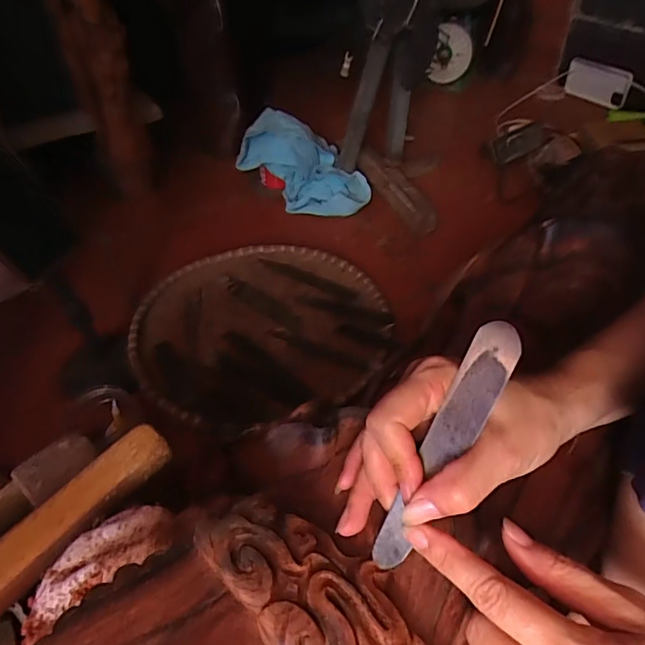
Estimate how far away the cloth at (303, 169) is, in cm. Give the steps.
Endpoints: (249, 126), (352, 215)
Actual size ~ 24.3 cm
Apparent size = sqrt((352 - 249)**2 + (215 - 126)**2) = 136 px
Focal length ~ 500 px
Distance from the camera = focal length * actual size / apparent size = 500 * 24.3 / 136 = 89.3 cm
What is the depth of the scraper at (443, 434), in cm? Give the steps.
Endpoints: (510, 323), (385, 569)
Actual size ~ 13.6 cm
Apparent size = sqrt((510 - 385)**2 + (569 - 323)**2) = 276 px
Distance from the camera = focal length * actual size / apparent size = 500 * 13.6 / 276 = 24.6 cm
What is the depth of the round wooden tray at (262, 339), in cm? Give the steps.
Endpoints: (127, 343), (397, 343)
Actual size ~ 36.9 cm
Apparent size = 397 - 127 = 270 px
Distance from the camera = focal length * actual size / apparent size = 500 * 36.9 / 270 = 68.3 cm
